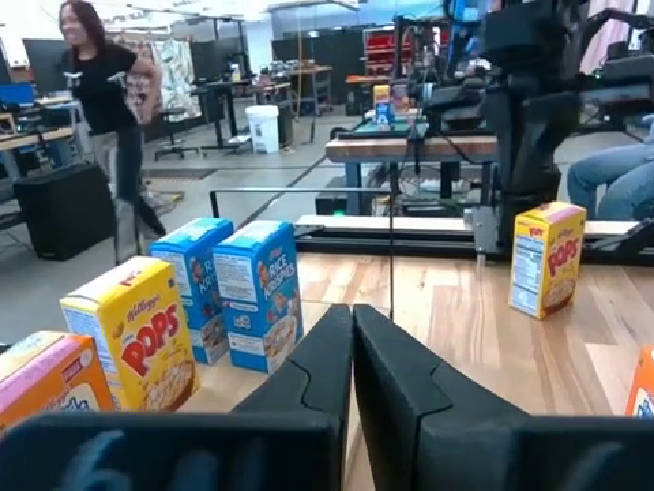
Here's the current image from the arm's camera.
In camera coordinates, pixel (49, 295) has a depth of 276.3 centimeters.
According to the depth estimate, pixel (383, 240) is 76.1 centimeters from the camera.
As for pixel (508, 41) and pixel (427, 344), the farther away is pixel (427, 344).
